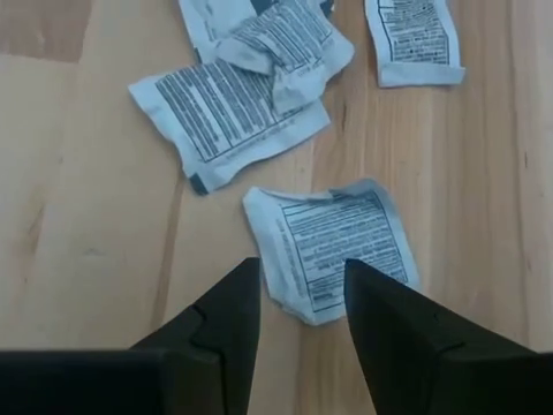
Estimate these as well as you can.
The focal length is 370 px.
[request] Between the spot at pixel (517, 257) and the spot at pixel (483, 23), what's the distance? Give it in mm. Tell me briefly.
[reply] Around 94 millimetres, point to point.
[request] i need the depth for the spot at pixel (211, 271)
Give it in mm. Tell me briefly.
[reply] Maybe 120 millimetres.
[request] What's the z-distance of the spot at pixel (517, 257) from the camera? Give it in mm. Tell me briefly.
[reply] 132 millimetres from the camera.
[request] Depth reading at the spot at pixel (427, 187)? Give it in mm. Tell me briefly.
[reply] The depth is 134 millimetres.
